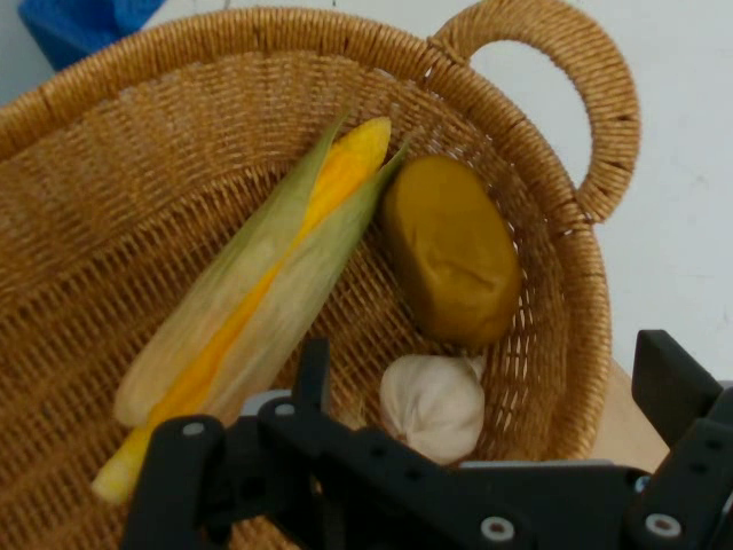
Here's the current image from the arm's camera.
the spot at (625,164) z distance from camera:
27.3 centimeters
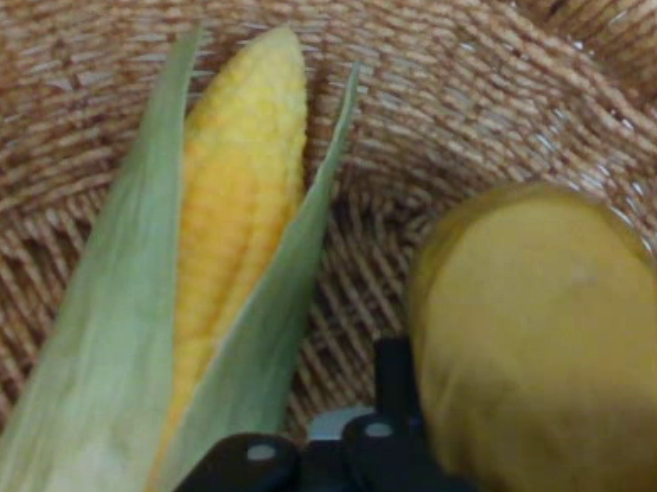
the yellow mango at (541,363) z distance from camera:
15.7 centimeters
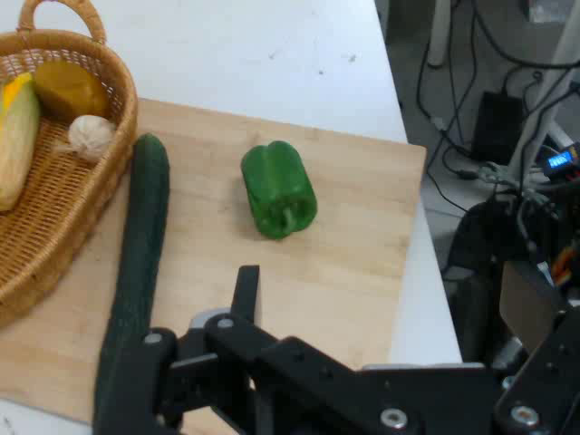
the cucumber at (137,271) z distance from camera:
49.6 centimeters
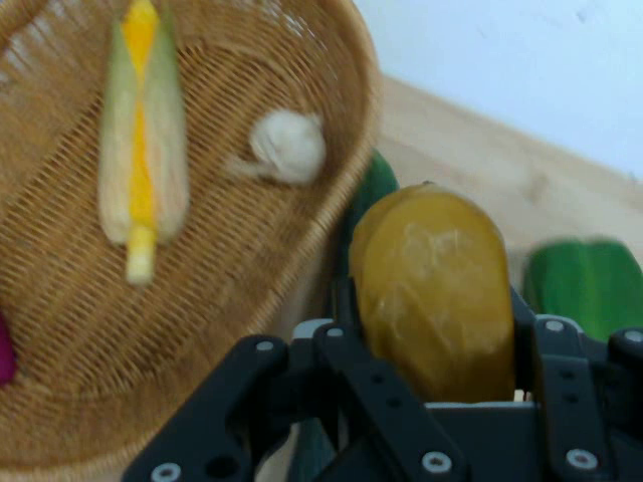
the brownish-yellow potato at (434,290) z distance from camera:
15.6 centimeters
